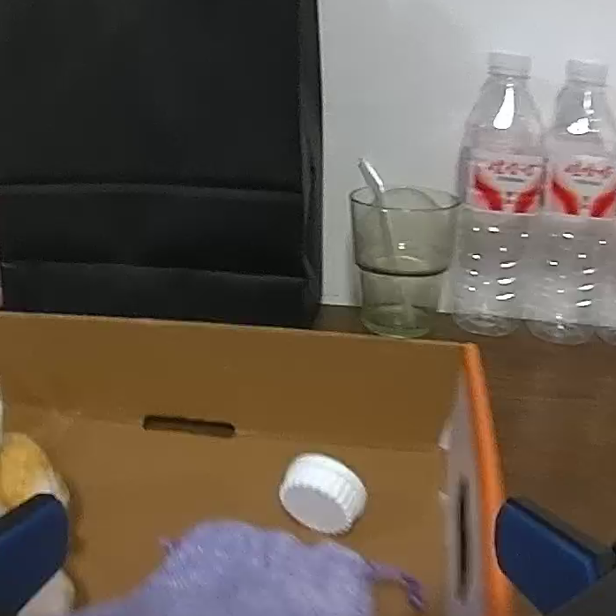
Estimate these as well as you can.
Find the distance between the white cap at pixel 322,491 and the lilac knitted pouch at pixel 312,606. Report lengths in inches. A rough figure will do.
Close to 3 in.
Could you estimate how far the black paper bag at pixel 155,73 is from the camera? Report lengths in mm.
Depth: 429 mm.
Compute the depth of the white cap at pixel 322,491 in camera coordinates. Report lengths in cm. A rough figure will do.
It's 30 cm away.
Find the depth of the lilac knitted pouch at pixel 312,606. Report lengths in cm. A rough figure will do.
The camera is 23 cm from the lilac knitted pouch at pixel 312,606.
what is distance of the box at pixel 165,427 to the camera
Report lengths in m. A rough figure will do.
That's 0.41 m.
